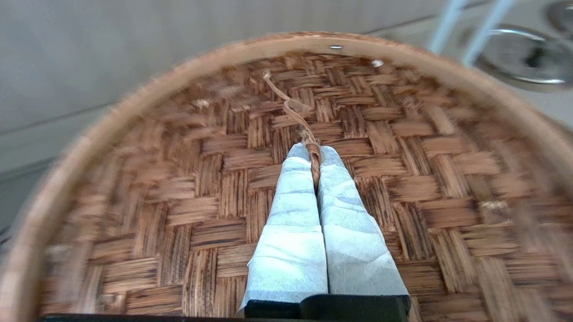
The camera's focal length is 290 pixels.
Query: Depth to the spot at pixel 519,169, please.
Result: 147 millimeters
Query: How far into the scene is the spot at pixel 496,137, counting from the camera?
Result: 157 millimeters
Query: Which is closer to where the photo was taken from, the spot at pixel 536,212 or the spot at pixel 468,135?
Result: the spot at pixel 536,212
Query: For this image, determine the depth of the spot at pixel 483,169.
Result: 151 millimeters
Query: Depth to the spot at pixel 468,154, please.
Result: 156 millimeters
